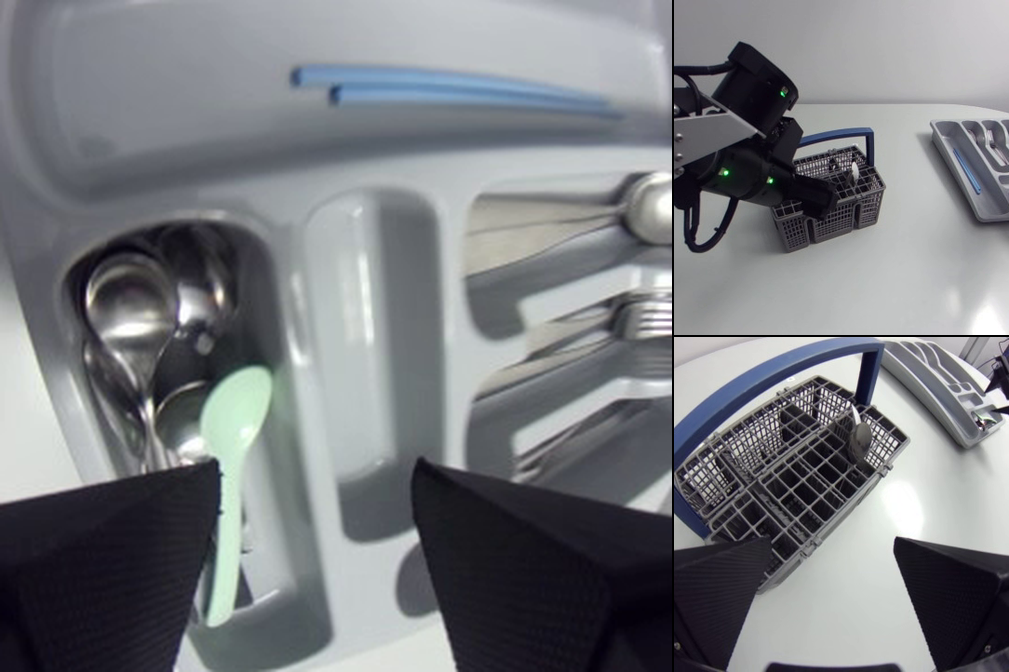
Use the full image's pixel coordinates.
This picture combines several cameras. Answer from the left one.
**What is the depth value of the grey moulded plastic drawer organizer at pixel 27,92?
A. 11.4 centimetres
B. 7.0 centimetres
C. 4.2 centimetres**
A.

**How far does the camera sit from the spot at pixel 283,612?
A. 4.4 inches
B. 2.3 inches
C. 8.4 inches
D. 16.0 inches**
C.

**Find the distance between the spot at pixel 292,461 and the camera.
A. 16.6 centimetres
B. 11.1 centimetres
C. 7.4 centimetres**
A.

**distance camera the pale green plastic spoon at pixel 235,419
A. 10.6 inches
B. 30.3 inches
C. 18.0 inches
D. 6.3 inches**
D.

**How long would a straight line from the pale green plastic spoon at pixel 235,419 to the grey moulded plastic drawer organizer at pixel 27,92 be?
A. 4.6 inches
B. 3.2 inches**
A.

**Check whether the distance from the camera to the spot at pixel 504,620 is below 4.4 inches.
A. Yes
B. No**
A.

